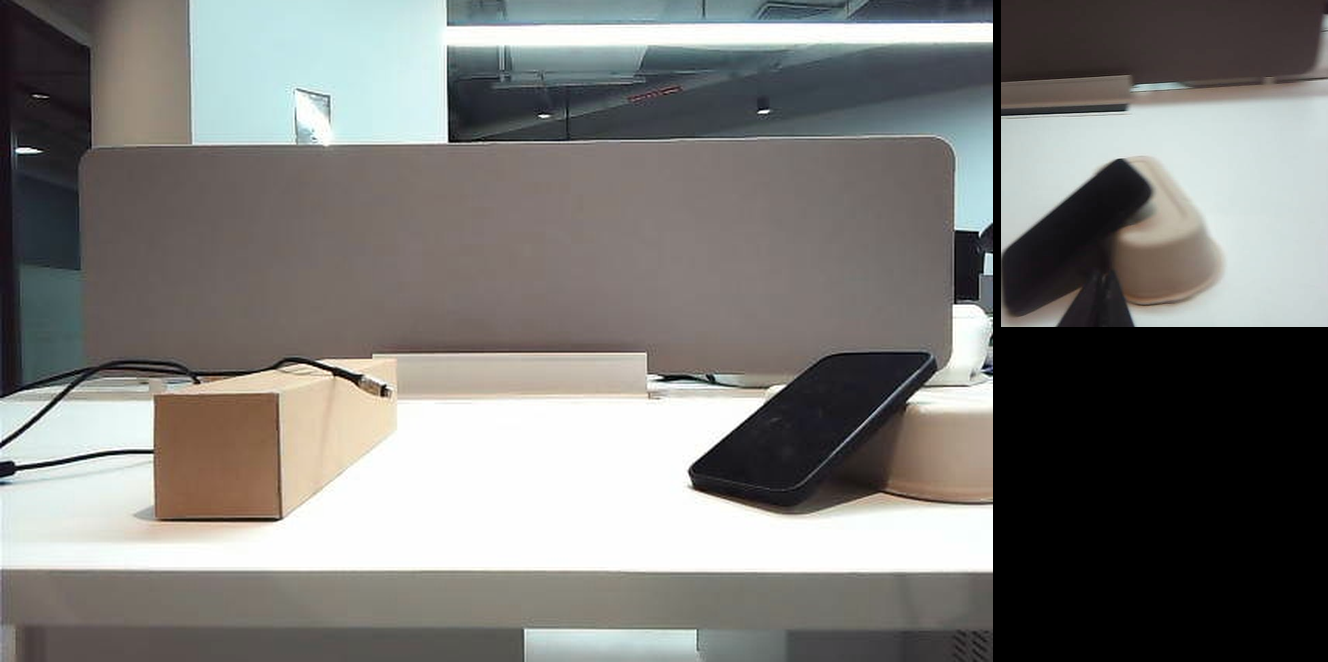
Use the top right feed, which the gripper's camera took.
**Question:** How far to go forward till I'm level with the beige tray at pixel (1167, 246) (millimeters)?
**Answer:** 126 millimeters

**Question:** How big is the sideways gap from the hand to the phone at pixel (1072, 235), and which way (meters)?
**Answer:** left: 0.05 meters

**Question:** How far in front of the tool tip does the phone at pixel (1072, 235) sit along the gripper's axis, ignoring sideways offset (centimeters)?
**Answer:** 14 centimeters

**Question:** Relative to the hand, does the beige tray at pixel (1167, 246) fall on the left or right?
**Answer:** right

